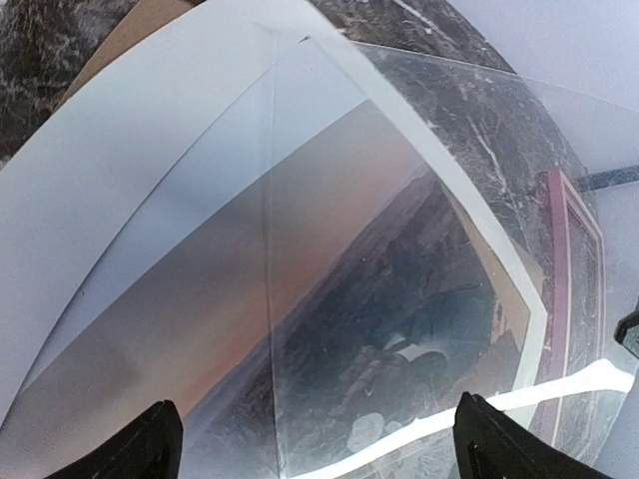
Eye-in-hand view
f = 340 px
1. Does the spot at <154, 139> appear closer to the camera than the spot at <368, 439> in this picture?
yes
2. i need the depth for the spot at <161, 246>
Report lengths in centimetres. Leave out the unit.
11.8
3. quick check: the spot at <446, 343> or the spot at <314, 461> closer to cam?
spot at <314, 461>
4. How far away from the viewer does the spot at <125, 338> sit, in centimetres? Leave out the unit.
10.6
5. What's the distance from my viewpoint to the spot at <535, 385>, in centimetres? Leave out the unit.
27.2
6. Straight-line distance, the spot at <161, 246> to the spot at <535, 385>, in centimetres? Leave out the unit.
35.1
